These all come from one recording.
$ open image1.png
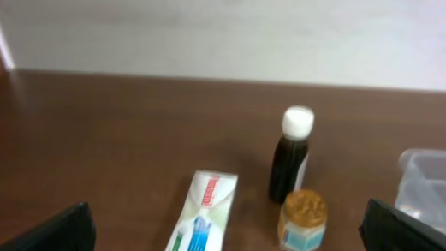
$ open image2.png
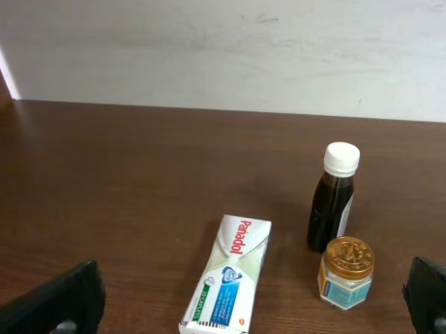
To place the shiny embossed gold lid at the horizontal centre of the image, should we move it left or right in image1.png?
left
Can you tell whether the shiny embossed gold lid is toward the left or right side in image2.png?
right
